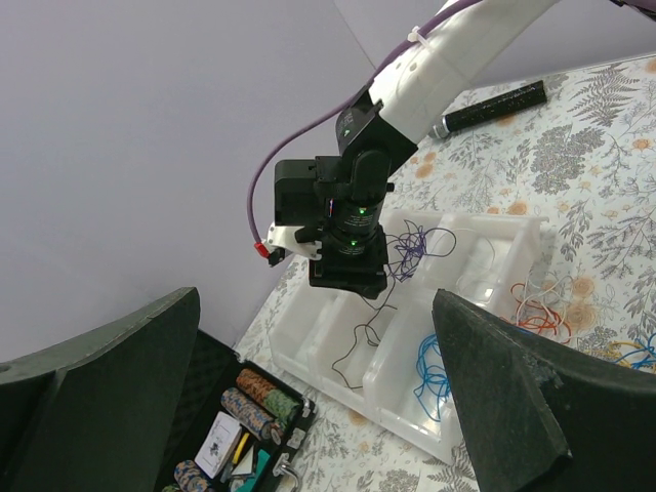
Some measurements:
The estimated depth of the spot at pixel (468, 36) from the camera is thirteen inches.
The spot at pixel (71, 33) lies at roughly twenty-five inches from the camera.
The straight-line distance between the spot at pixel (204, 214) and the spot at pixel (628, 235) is twenty-eight inches.
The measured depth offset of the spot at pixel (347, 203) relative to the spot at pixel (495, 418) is twelve inches.
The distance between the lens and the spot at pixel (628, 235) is twenty inches.
